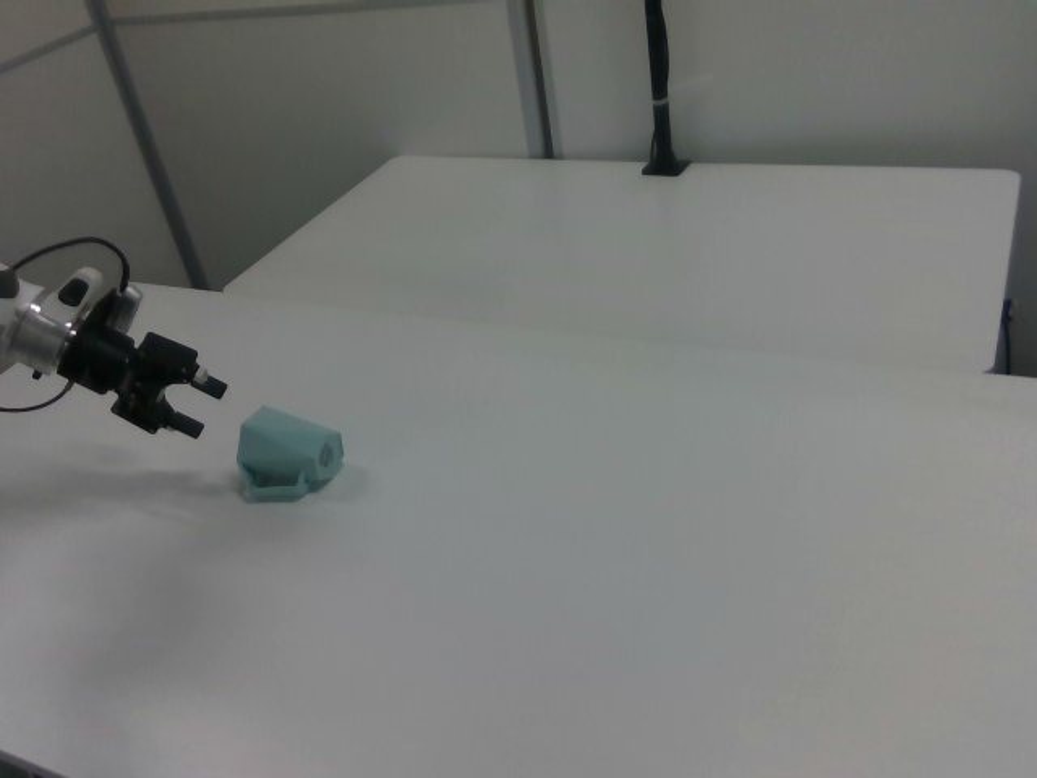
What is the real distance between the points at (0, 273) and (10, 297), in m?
0.026
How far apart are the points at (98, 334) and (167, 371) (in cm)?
8.6
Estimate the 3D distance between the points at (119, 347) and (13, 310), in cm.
12.3
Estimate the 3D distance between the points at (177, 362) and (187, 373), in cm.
2.3
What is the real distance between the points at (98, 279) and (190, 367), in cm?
14.1
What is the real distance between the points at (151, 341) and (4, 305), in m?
0.155
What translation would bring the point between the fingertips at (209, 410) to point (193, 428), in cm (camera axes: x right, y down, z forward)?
-2.8, 2.2, 2.6
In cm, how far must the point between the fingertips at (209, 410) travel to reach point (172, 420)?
5.5
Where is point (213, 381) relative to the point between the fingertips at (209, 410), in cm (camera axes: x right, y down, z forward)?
1.6, -3.5, -4.0
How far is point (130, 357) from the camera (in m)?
1.118
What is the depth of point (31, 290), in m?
1.096
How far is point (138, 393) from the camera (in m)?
1.155
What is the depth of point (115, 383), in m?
1.151
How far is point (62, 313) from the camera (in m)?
1.089
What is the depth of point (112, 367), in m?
1.110
